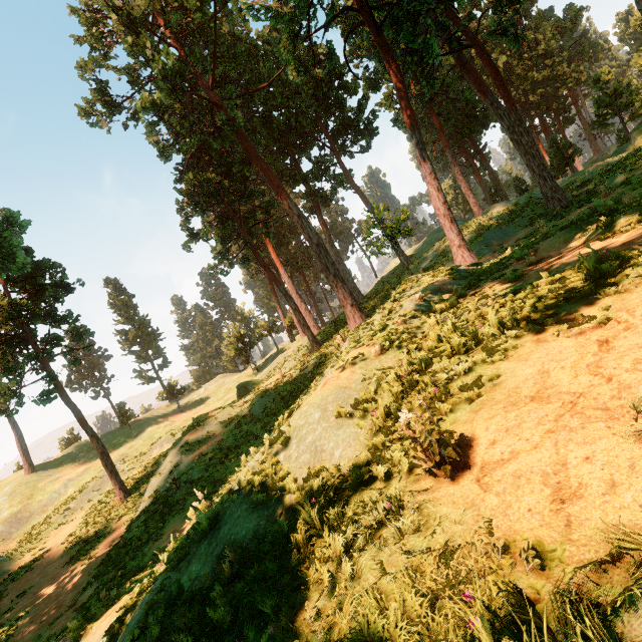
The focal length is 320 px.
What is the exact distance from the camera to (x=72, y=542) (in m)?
20.6

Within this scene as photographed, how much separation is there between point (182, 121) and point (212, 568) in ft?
76.2

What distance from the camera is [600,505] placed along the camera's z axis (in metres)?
2.09

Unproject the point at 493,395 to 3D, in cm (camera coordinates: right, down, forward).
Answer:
(230, 100, 429)

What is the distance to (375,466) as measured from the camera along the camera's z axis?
422 cm

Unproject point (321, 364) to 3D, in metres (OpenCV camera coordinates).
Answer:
(0.03, 2.73, 20.06)

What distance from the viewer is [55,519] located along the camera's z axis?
84.8 ft

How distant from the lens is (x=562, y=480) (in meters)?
2.44

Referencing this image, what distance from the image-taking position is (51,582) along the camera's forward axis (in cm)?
1664

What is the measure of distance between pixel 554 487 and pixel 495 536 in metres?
0.59

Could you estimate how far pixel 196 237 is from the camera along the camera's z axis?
27391mm

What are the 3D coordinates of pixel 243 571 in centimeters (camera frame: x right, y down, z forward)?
(-107, 343, 440)

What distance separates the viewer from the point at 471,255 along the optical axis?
54.1 ft

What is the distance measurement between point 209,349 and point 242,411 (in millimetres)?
54822

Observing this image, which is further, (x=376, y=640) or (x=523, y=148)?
(x=523, y=148)

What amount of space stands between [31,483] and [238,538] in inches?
1751

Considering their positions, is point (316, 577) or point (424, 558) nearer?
point (424, 558)

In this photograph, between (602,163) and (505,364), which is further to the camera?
(602,163)

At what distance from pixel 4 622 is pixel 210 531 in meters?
18.6

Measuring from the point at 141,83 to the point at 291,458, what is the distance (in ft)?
98.9

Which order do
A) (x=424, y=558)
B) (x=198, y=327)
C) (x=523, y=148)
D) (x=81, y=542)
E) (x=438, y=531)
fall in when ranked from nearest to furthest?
(x=424, y=558)
(x=438, y=531)
(x=81, y=542)
(x=523, y=148)
(x=198, y=327)

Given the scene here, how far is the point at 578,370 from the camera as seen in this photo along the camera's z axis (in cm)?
369

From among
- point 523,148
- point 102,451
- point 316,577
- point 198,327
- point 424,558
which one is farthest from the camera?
point 198,327
